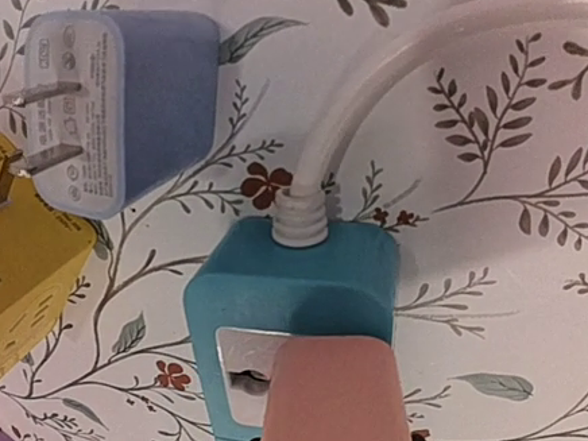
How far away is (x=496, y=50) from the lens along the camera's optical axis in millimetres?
94

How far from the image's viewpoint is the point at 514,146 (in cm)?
10.2

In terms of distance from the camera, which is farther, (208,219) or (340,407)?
(208,219)

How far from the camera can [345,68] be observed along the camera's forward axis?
4.16 inches

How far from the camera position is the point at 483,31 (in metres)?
0.094

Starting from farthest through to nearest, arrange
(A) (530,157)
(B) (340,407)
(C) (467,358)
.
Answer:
1. (C) (467,358)
2. (A) (530,157)
3. (B) (340,407)

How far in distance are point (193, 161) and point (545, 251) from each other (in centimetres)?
9.5

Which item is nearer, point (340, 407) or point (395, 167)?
point (340, 407)

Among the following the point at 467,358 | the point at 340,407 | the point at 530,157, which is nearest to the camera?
the point at 340,407

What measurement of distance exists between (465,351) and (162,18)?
4.74 inches

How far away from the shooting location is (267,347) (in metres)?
0.102

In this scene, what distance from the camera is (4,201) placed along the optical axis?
12.5 centimetres

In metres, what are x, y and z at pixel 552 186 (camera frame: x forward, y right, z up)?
(0.102, 0.064, 0.008)

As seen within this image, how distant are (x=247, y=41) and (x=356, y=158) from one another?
0.041 metres

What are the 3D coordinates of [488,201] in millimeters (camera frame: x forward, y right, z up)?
(109, 49, 5)

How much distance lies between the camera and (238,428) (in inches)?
4.62

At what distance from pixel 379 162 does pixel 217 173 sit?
0.044m

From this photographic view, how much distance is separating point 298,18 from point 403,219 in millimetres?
57

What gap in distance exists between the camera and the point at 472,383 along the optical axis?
131 millimetres

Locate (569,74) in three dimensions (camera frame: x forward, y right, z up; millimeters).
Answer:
(91, 64, 35)

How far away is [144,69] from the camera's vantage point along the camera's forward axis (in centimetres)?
8.3

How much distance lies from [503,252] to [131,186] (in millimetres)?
92

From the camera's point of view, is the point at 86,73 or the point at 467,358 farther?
the point at 467,358
